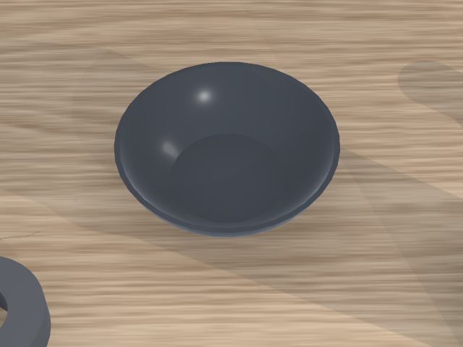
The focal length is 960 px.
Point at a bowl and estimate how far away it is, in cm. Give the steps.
Location: (226, 148)
Opposite edges: (114, 149), (339, 149)
Size in pixels = 339 - 114 = 225 px
Real size: about 12.1 cm
Distance from the camera = focal length * real size / size in pixels = 960 * 12.1 / 225 = 51.6 cm
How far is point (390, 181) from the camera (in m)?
0.546
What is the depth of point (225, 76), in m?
0.560
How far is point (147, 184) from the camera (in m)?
0.527
